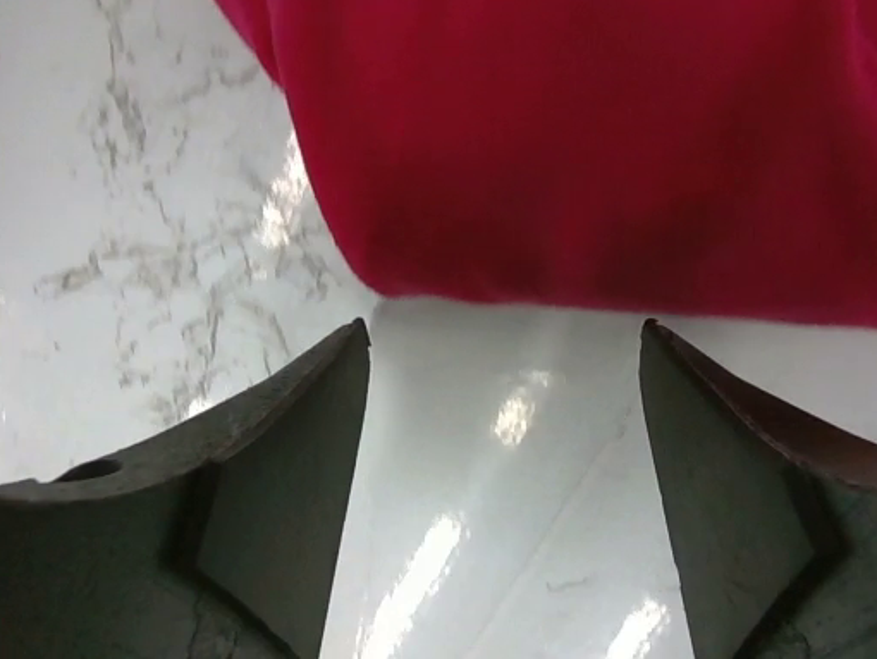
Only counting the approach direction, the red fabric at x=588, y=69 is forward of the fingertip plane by 1 inch.
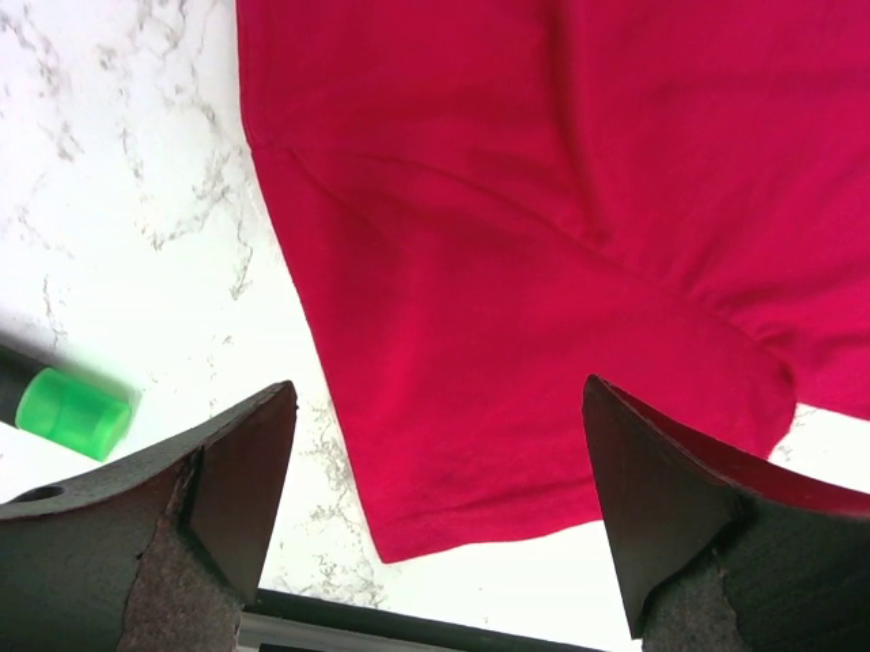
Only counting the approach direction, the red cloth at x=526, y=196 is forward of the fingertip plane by 3 inches.
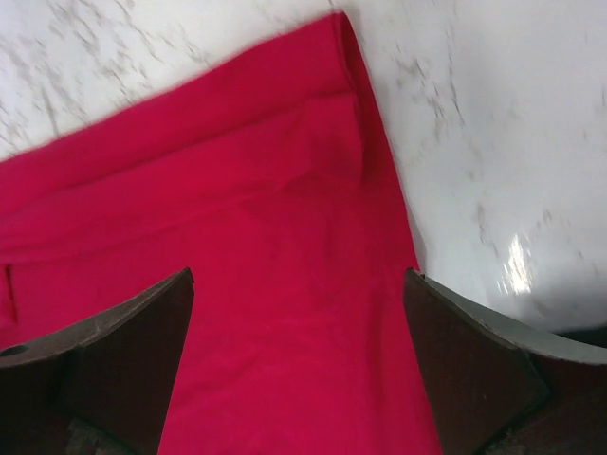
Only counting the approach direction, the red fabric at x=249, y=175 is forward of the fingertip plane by 4 inches.
